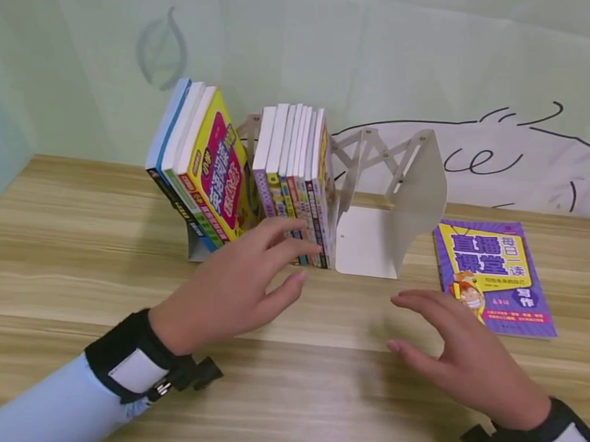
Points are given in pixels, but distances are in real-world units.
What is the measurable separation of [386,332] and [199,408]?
0.834ft

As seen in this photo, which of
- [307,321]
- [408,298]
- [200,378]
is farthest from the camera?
[307,321]

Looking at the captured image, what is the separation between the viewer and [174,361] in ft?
1.04

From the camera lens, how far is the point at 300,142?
1.468ft

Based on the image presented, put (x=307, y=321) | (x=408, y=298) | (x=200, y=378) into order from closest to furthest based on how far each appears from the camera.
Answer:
(x=200, y=378)
(x=408, y=298)
(x=307, y=321)

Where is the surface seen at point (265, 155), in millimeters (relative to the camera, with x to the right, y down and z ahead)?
(-33, -81, 425)

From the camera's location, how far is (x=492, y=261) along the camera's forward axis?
0.60 m

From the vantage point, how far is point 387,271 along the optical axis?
0.58 meters

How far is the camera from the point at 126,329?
1.031ft

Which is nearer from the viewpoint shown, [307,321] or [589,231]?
[307,321]

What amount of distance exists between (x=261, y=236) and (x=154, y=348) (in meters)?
0.13

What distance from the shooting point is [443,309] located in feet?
1.27

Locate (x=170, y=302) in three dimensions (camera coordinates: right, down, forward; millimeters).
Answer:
(-108, 78, 335)

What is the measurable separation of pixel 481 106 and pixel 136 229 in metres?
0.53

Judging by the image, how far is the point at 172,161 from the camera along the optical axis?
1.209 ft

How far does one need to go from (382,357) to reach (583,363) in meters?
0.28

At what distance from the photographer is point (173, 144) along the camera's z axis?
0.39 meters

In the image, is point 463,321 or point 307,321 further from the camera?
point 307,321

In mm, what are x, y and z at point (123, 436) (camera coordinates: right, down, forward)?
(-176, 244, 400)

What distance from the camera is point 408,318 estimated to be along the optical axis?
0.53m

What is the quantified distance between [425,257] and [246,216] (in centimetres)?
28.8

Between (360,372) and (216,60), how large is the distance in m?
0.47
